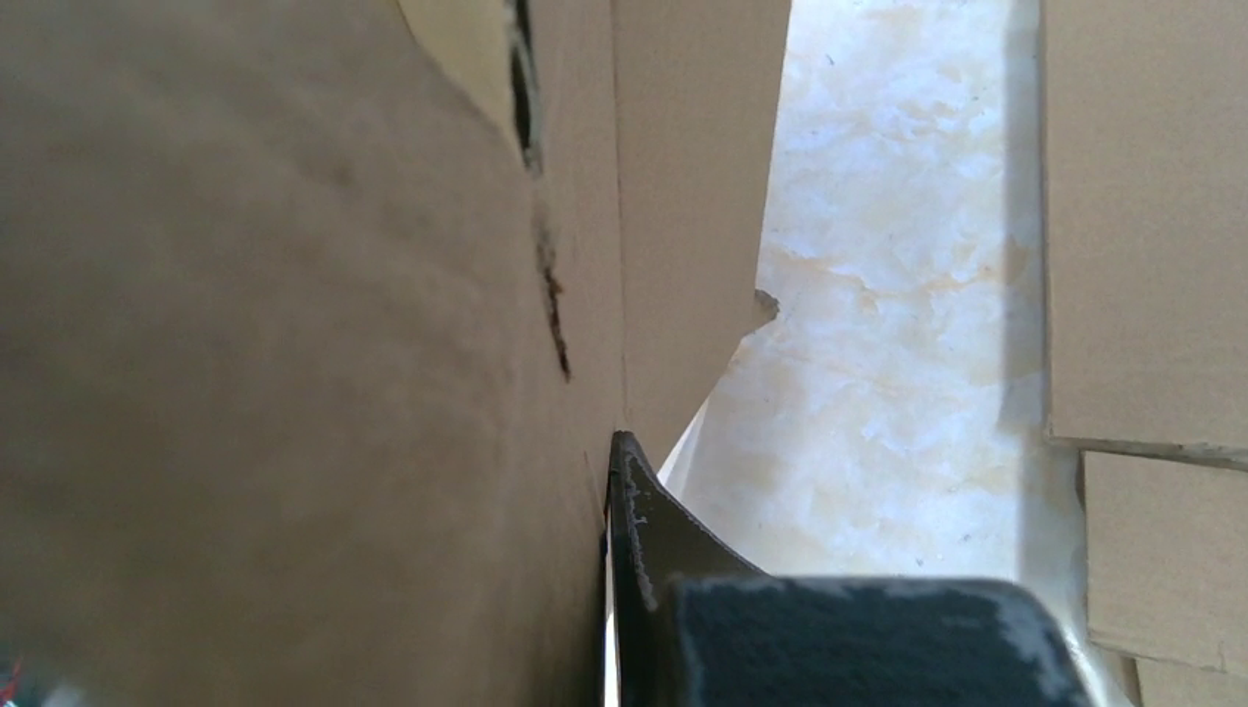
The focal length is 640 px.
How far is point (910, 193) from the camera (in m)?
0.27
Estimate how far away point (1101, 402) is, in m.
0.19
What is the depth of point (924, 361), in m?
0.25
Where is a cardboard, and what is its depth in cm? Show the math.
Location: (1167, 522)
Edge pixels: (1166, 461), (1166, 660)
Size in pixels = 660 − 461 = 199 px
Actual size ≈ 5.4 cm
Depth = focal length × actual size / size in pixels = 640 × 5.4 / 199 = 17.4 cm
